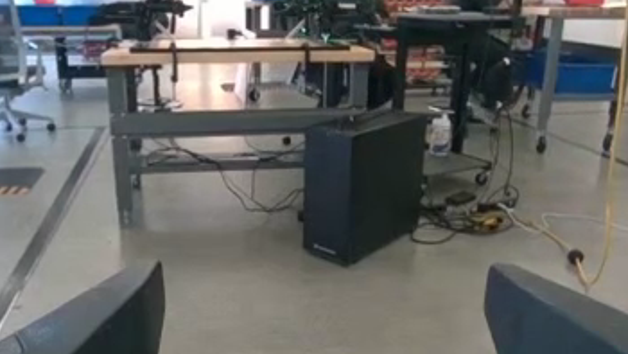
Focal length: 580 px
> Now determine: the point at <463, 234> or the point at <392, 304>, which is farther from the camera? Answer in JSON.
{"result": "point at <463, 234>"}
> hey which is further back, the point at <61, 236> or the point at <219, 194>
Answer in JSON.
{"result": "point at <219, 194>"}
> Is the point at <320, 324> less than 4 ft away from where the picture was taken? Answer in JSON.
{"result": false}
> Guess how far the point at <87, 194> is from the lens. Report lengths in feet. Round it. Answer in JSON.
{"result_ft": 8}
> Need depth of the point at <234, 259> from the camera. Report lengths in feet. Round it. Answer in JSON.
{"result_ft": 7}
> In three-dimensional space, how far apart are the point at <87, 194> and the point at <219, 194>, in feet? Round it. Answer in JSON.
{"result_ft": 2}
